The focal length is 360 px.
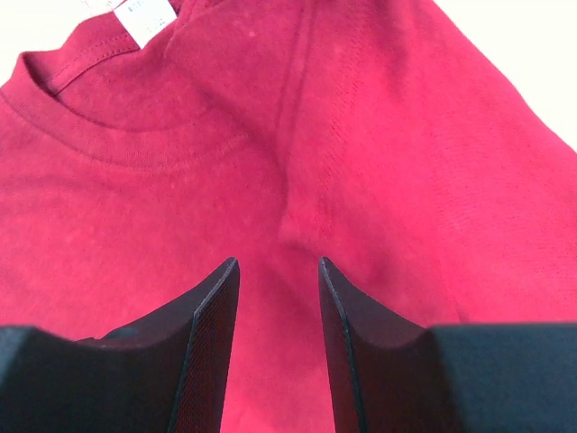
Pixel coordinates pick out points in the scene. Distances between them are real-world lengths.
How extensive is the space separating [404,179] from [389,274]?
1.85 inches

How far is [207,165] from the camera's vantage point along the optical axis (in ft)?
0.620

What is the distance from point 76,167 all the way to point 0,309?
98mm

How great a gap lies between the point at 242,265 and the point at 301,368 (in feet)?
0.206

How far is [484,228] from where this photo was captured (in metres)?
0.176

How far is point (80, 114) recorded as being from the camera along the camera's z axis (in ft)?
0.651

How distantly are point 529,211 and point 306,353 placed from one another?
0.436 ft

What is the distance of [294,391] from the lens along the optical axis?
18.8cm

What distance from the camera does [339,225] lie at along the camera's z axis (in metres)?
0.175

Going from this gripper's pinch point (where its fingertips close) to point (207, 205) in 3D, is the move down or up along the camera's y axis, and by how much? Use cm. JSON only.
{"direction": "up", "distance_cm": 2.7}

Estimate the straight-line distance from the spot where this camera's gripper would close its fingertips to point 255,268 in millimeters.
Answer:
40

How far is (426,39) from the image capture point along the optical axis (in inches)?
6.90

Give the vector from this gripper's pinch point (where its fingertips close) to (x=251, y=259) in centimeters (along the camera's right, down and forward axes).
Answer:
(-1.5, 0.2, 3.7)

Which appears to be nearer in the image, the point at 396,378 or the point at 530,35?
the point at 396,378

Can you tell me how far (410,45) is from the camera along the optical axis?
0.570 ft

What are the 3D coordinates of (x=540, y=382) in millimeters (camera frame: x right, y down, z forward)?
(21, 14, 30)

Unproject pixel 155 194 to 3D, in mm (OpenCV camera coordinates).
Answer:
(-74, -13, 194)

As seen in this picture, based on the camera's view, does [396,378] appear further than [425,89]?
No

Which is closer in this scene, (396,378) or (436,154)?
(396,378)

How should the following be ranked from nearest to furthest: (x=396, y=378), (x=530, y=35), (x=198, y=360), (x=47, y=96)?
(x=396, y=378) < (x=198, y=360) < (x=530, y=35) < (x=47, y=96)

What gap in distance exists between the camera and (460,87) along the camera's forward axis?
0.175 m

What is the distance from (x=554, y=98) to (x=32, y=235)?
11.37 inches

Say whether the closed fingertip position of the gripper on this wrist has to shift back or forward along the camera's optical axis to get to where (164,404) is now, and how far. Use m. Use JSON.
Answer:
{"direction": "back", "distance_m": 0.084}

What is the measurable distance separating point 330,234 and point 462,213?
0.067 meters

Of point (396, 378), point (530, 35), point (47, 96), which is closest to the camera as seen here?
point (396, 378)

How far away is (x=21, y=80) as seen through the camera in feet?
0.650

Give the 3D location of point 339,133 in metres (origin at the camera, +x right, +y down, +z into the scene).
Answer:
(0.024, -0.042, 0.172)
